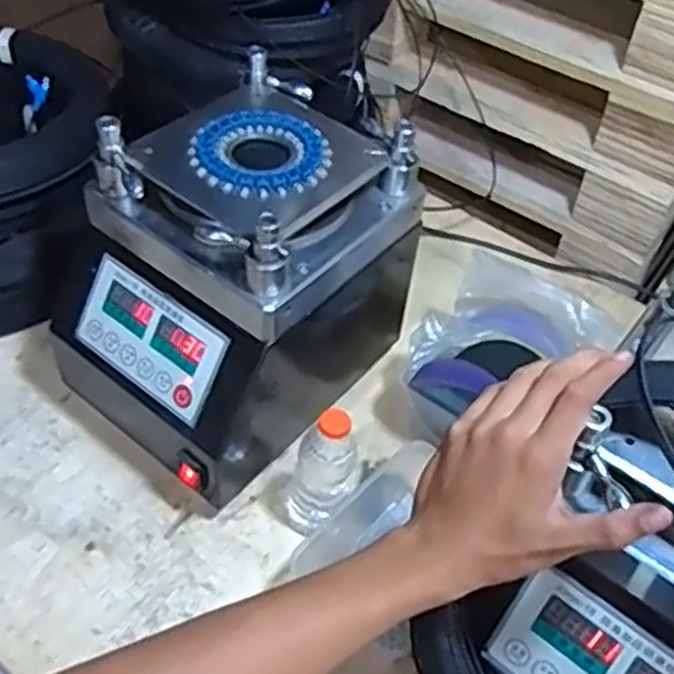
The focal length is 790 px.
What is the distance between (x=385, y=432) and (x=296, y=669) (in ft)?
1.353

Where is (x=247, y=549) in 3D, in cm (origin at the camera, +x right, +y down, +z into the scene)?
(-8.1, 19.2, 72.8)

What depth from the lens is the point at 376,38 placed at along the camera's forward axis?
1139 millimetres

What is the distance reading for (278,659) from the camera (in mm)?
419

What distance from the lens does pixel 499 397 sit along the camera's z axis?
50.1cm

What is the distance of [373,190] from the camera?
0.697 metres

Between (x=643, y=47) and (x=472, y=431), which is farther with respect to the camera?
(x=643, y=47)

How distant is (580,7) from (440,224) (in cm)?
33.6

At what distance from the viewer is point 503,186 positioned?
44.88 inches

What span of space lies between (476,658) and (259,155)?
0.435m

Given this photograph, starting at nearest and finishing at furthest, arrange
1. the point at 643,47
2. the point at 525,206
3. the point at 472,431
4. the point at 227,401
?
1. the point at 472,431
2. the point at 227,401
3. the point at 643,47
4. the point at 525,206

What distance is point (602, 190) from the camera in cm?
106.9

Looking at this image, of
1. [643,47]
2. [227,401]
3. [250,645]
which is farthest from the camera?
[643,47]

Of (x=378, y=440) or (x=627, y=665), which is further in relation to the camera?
(x=378, y=440)

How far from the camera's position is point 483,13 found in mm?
1069

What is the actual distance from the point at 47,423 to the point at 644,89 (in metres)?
0.785

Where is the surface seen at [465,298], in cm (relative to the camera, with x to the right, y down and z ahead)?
(13.2, -4.0, 80.2)

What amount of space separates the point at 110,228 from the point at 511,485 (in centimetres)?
41.2

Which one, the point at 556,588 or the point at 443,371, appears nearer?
the point at 556,588

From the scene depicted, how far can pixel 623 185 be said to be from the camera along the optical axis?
103.7 cm

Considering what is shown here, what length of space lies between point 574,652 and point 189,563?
343mm

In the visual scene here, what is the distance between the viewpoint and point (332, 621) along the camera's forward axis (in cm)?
44.0

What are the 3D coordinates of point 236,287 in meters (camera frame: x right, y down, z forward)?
(-0.077, -0.038, 0.610)
